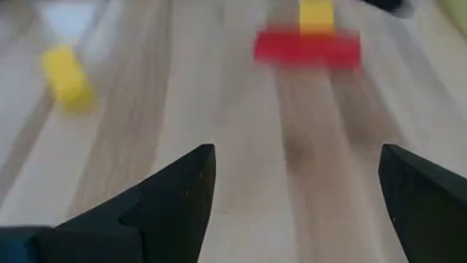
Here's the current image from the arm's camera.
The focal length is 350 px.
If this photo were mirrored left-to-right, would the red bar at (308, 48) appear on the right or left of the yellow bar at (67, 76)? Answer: left
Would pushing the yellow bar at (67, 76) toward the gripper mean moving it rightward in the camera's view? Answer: yes
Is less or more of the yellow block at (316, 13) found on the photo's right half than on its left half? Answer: more
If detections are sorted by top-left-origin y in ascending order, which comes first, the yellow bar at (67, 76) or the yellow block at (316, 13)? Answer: the yellow block
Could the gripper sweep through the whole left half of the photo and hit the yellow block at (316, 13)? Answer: no
